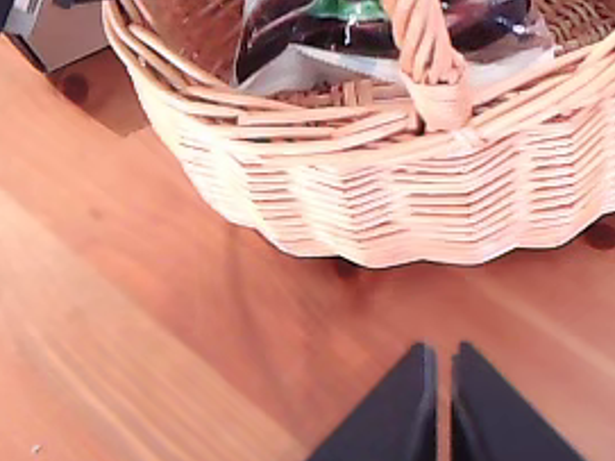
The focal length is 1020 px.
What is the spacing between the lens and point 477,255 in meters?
0.368

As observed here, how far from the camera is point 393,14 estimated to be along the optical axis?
0.254m

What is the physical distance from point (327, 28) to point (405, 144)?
5.4 cm

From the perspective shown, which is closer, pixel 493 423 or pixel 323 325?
pixel 493 423

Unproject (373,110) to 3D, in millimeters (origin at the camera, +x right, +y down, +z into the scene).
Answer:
(19, -35, 301)

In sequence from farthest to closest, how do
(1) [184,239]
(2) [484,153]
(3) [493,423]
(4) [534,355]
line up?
(1) [184,239] → (4) [534,355] → (2) [484,153] → (3) [493,423]

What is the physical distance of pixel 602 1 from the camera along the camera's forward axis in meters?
0.425

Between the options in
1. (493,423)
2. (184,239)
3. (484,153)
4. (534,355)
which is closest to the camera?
(493,423)

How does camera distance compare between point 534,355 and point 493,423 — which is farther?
point 534,355

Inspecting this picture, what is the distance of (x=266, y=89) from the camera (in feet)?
1.087

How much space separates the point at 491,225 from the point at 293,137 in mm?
82

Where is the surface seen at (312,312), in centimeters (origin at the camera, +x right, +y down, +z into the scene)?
(0.2, 3.2, 40.5)

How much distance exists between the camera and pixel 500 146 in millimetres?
303

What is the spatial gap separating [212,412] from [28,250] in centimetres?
11.2

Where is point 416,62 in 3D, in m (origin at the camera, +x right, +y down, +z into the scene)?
(0.029, -0.045, 0.269)

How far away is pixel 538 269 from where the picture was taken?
391 mm

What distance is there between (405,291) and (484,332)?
3.5cm

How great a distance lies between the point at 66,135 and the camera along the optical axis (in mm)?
470

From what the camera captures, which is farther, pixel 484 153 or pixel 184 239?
pixel 184 239

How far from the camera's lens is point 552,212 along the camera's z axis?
34.3cm

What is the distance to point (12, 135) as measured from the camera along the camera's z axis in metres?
0.477

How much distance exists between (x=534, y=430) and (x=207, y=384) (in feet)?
1.001
